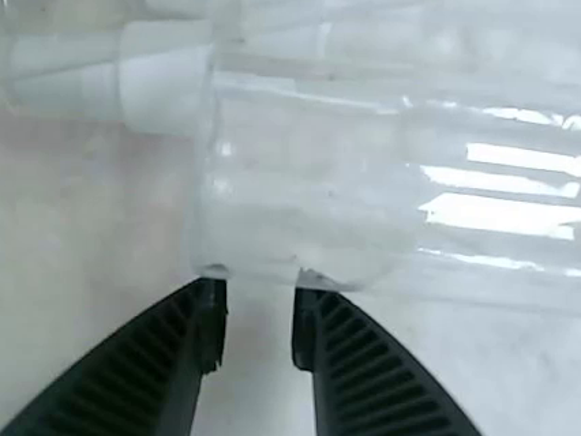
### Tell me how far into the scene point (565, 357) sits, measured from the camera.
Options: 258 millimeters | 118 millimeters | 175 millimeters | 382 millimeters
175 millimeters

### What's the distance from my viewpoint to point (520, 433)?
Options: 46 millimeters | 171 millimeters | 88 millimeters | 331 millimeters
171 millimeters

### Point (242, 427) — depth?
Options: 274 millimeters | 161 millimeters | 94 millimeters | 468 millimeters
161 millimeters

### What distance separates point (242, 427) from point (281, 334)?
Options: 26 millimeters | 16 millimeters
26 millimeters

### At what distance from the camera does point (25, 318) appear?
Options: 156 millimeters | 78 millimeters | 633 millimeters | 314 millimeters
156 millimeters

### Give the depth of point (532, 363) relative to the camera.
Options: 278 millimeters | 174 millimeters
174 millimeters

### How far does the camera sit from point (281, 334)?
Options: 81 millimeters | 164 millimeters
164 millimeters

### depth from camera for point (177, 162)
Options: 89 millimeters | 163 millimeters
163 millimeters

